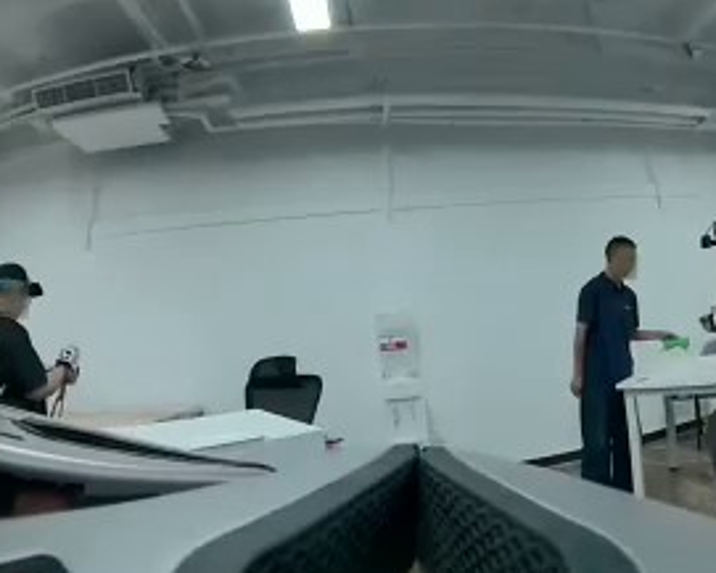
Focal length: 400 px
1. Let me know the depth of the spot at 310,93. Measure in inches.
115.6 inches
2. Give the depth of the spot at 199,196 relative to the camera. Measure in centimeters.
316.6 centimeters
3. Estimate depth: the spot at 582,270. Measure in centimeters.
283.8 centimeters
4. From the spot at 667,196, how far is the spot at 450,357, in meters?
2.458 meters
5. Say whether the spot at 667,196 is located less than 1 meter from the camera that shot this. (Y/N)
N
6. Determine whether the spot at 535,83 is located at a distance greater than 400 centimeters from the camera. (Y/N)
N
